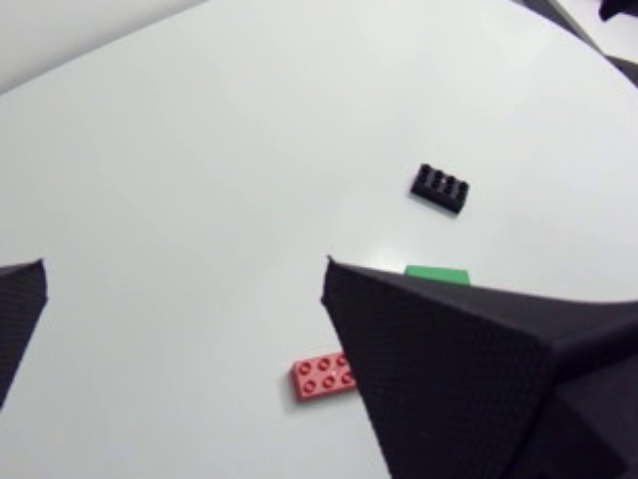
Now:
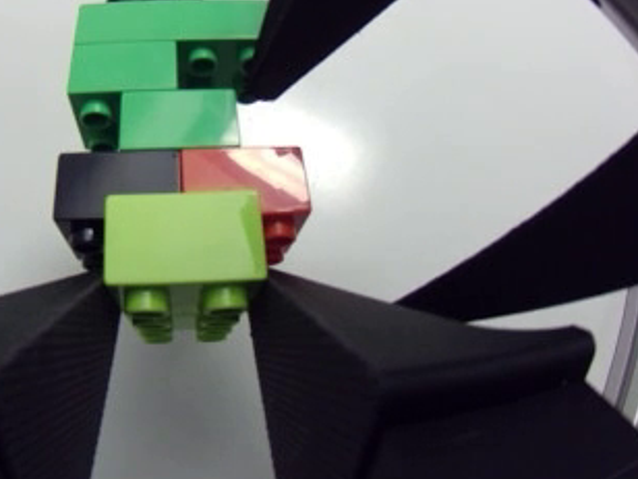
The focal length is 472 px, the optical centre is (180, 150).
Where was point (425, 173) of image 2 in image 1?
[562, 288]
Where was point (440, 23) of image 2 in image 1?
[573, 210]
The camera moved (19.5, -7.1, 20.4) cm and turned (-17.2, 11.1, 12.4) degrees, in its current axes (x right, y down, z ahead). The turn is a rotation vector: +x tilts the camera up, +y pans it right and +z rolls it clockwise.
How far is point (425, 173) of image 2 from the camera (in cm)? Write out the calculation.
Match in image 1: (562, 288)
Lens distortion: too large to triangulate
Depth by eye ≈ 24.5 cm
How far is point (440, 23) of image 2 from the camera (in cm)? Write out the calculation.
Match in image 1: (573, 210)
Lens distortion: too large to triangulate
Depth by eye ≈ 29.8 cm
